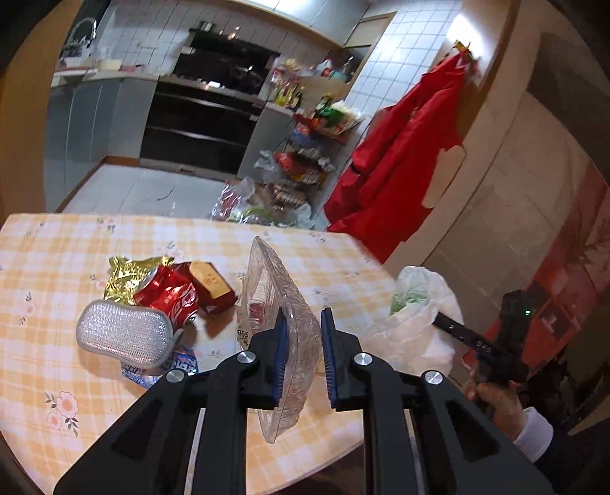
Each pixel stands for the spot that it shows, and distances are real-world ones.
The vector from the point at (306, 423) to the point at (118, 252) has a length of 459 millimeters.
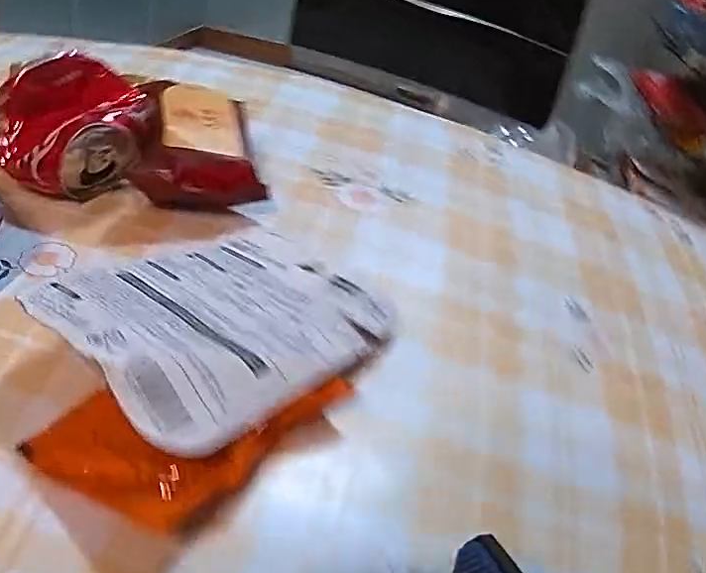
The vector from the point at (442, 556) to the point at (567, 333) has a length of 182 millimeters.
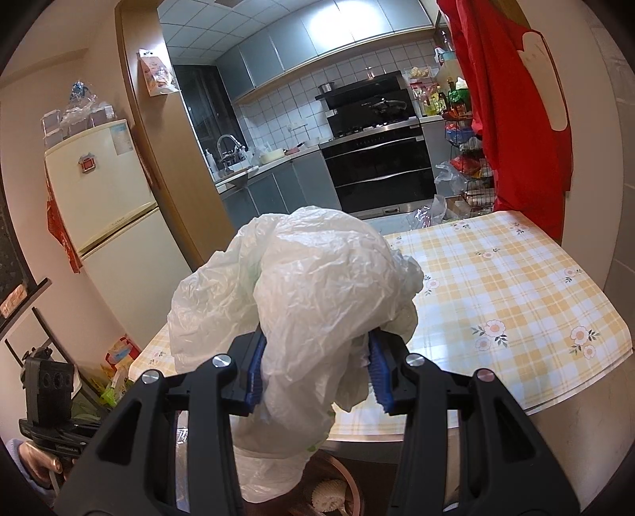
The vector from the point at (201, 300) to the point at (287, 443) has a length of 84 millimeters.
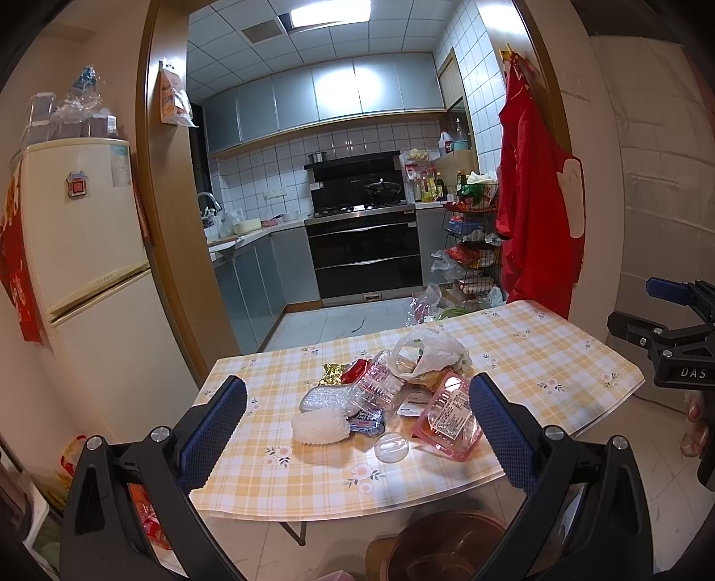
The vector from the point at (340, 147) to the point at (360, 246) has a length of 1085 millimeters.
